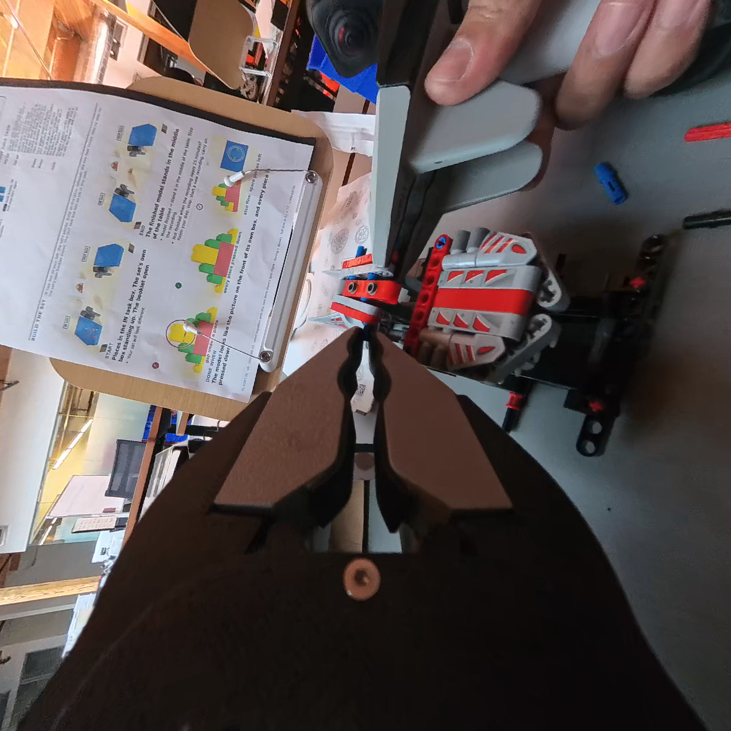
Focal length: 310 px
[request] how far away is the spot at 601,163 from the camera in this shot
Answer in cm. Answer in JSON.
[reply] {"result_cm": 14.8}
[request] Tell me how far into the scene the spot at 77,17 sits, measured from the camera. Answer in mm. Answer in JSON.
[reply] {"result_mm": 4537}
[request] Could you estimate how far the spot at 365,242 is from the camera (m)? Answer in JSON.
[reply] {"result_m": 0.308}
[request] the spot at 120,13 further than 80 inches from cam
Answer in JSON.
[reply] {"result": true}
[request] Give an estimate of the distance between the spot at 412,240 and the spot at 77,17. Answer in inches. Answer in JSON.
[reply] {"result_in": 313.8}
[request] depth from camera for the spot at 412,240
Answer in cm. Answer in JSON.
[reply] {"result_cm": 14.3}
